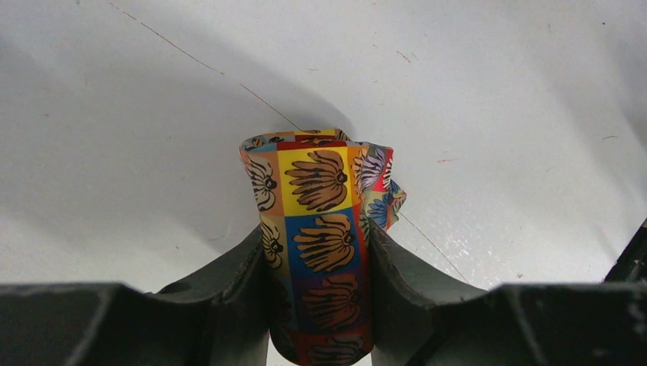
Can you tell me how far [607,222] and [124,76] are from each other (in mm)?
325

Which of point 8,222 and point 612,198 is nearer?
point 8,222

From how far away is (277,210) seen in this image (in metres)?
0.10

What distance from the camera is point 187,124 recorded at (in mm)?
150

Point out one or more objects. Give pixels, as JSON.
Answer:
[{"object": "rolled tie", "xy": [320, 229]}]

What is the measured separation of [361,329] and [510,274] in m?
0.16

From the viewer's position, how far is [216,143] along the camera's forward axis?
0.507 ft

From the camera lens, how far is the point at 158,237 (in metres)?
0.15

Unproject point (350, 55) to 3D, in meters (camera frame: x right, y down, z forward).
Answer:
(0.013, -0.067, 0.169)

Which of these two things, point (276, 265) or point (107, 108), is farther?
point (107, 108)

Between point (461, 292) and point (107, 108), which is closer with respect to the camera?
point (461, 292)

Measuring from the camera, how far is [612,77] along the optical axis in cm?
22.8

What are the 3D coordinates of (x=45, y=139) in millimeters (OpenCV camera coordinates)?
(-116, -18, 134)

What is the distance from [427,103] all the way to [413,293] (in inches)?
5.69

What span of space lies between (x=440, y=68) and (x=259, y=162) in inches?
5.33

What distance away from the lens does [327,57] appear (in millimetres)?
166

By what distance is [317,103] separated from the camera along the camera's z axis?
167 mm

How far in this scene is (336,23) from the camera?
0.541 ft
